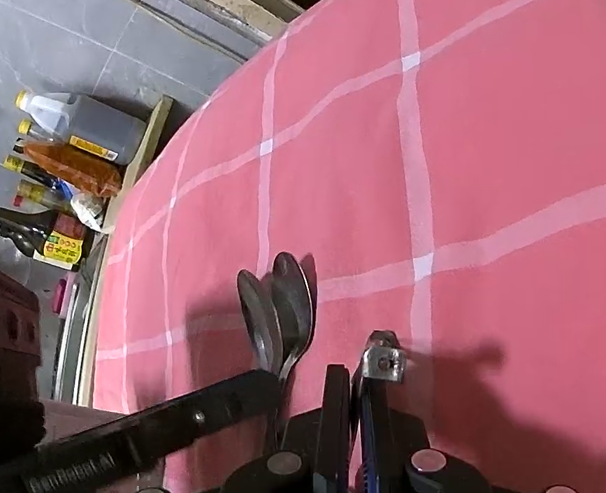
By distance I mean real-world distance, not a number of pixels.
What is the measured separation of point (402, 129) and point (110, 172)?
0.648 m

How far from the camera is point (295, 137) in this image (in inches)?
9.10

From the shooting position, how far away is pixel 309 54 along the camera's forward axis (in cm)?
24.8

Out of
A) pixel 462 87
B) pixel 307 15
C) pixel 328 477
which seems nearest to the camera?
pixel 328 477

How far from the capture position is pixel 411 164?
6.32 inches

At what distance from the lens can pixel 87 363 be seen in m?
0.538

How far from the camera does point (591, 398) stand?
8.3cm

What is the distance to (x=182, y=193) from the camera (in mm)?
308

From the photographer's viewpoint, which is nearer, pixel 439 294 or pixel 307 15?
pixel 439 294

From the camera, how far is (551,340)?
0.098 metres

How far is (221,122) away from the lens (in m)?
0.306

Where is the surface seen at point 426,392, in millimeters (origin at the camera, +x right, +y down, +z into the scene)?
(38, 45, 124)

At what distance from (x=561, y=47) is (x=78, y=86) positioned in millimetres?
754

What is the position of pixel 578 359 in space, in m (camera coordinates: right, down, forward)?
(0.069, 0.028, 0.090)

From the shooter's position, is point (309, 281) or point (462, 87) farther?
point (309, 281)

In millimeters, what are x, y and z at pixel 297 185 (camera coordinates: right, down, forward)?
(-3, -31, 219)

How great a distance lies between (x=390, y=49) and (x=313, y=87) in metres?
0.054

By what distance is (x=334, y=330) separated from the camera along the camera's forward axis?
0.548 feet

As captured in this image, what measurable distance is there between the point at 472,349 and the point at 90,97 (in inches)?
28.08

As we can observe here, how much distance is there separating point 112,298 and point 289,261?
0.972ft

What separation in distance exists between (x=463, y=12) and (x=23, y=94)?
2.351 ft

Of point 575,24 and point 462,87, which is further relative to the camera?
point 462,87

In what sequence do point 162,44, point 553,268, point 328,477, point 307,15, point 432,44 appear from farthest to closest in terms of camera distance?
point 162,44 → point 307,15 → point 432,44 → point 553,268 → point 328,477
